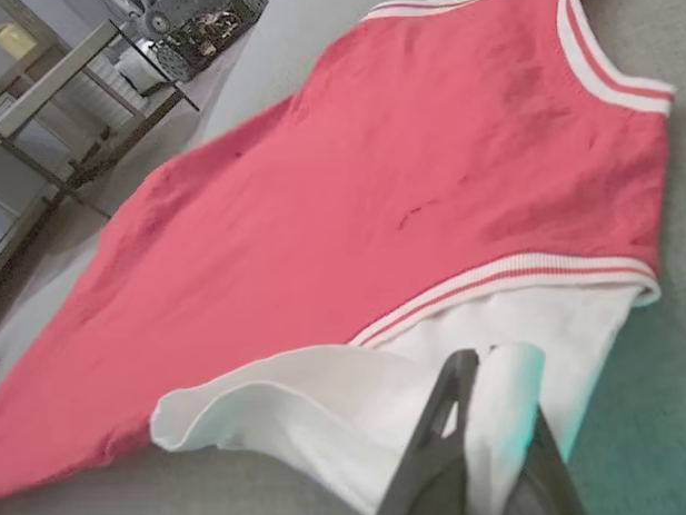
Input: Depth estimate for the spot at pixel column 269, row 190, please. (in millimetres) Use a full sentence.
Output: The spot at pixel column 269, row 190 sits 348 millimetres from the camera.
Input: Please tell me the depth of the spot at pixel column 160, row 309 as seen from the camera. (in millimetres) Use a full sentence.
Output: The spot at pixel column 160, row 309 appears at a camera distance of 333 millimetres.
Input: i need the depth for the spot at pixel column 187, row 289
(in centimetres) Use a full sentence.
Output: From where the picture was taken, the spot at pixel column 187, row 289 is about 33.1 centimetres away.
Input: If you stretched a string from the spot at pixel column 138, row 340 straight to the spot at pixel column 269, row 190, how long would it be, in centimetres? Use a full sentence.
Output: The Euclidean distance from the spot at pixel column 138, row 340 to the spot at pixel column 269, row 190 measures 11.0 centimetres.
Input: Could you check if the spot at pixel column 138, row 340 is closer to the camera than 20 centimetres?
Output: Nope.
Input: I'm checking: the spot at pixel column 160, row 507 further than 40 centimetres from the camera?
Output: Nope.
